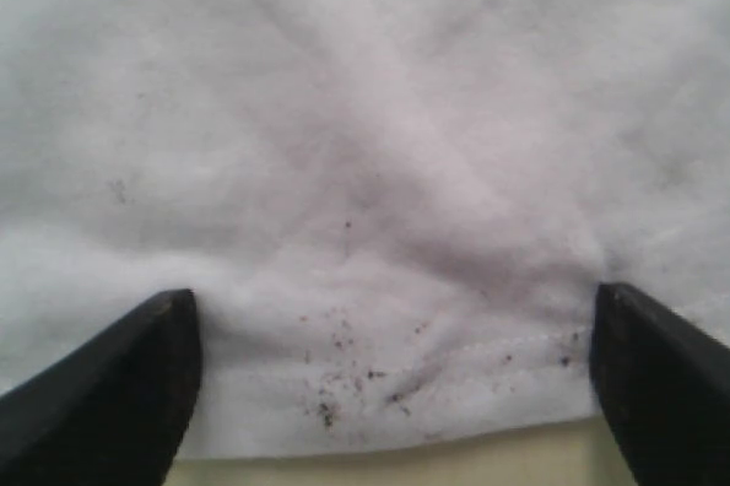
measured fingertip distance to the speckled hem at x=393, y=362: 0.7 centimeters.
